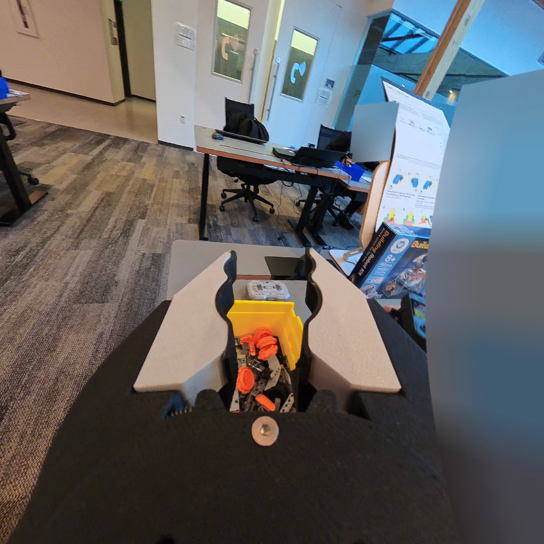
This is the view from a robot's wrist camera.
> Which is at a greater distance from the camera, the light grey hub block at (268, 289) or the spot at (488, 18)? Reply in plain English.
Between the light grey hub block at (268, 289) and the spot at (488, 18), the one lying at greater depth is the spot at (488, 18).
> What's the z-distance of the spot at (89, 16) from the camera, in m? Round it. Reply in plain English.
Measured from the camera, the spot at (89, 16) is 4.5 metres away.
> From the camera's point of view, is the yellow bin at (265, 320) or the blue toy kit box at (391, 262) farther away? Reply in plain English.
Ranking the blue toy kit box at (391, 262) and the yellow bin at (265, 320) by depth, the farther comes out as the blue toy kit box.
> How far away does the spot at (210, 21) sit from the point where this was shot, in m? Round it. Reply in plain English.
The camera sees the spot at (210, 21) at a depth of 3.1 metres.
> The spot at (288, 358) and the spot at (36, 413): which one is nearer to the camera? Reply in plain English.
Between the spot at (288, 358) and the spot at (36, 413), the one more in the foreground is the spot at (288, 358).
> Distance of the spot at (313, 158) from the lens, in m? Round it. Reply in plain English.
Relative to the camera, the spot at (313, 158) sits at a depth of 1.7 metres.
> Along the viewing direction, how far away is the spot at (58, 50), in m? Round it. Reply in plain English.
In this image, the depth of the spot at (58, 50) is roughly 4.6 metres.
